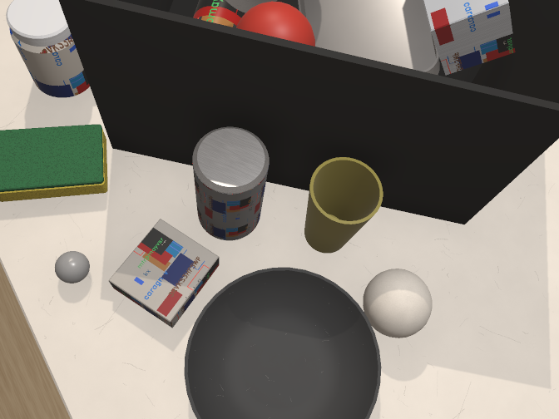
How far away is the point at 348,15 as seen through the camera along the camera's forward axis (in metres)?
0.538

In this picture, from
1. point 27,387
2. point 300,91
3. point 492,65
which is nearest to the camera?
point 300,91

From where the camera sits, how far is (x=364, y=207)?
520mm

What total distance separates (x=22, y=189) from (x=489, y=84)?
0.505 meters

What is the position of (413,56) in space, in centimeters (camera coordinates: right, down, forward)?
(12.8, -14.6, 50.5)

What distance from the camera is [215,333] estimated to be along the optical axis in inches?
19.93

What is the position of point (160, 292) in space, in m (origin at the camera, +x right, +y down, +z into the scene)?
(-0.111, 0.077, 0.506)

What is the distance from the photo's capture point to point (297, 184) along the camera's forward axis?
0.588 meters

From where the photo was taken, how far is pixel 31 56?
1.788ft

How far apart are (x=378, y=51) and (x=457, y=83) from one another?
0.452 feet

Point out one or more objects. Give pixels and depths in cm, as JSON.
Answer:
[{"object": "box", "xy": [165, 273], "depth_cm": 51.4}, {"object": "can", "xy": [230, 181], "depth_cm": 45.5}, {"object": "ball", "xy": [71, 267], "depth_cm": 50.7}, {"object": "jar", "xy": [46, 46], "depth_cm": 53.8}]

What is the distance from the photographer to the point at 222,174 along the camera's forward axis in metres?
0.458

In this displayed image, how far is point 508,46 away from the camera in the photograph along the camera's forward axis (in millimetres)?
454

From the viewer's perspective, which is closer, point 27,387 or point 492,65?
point 492,65

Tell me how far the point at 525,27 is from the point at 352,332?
34.9cm

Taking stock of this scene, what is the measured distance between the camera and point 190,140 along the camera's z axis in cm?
54.6

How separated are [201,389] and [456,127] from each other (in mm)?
317

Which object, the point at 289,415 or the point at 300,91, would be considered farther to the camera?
the point at 289,415
